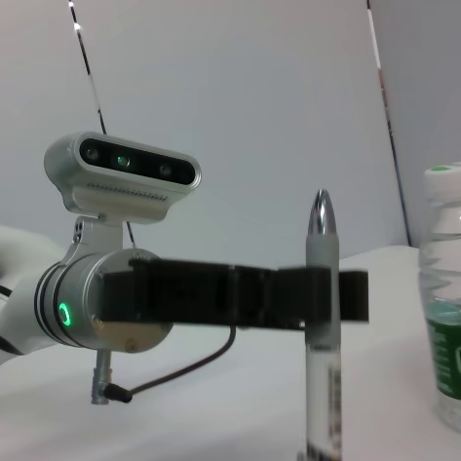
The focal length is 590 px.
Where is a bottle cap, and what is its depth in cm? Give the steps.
Position in the image: (455, 180)
Edge pixels: (450, 164), (455, 198)
Size in the image = sqrt((455 - 450)^2 + (198 - 164)^2) = 34 px
Real size: about 2.1 cm
Distance from the camera = focal length * real size / size in the image = 590 * 2.1 / 34 = 36.4 cm
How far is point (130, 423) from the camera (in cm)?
51.7
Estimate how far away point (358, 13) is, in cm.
80.5
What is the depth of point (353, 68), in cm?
81.6
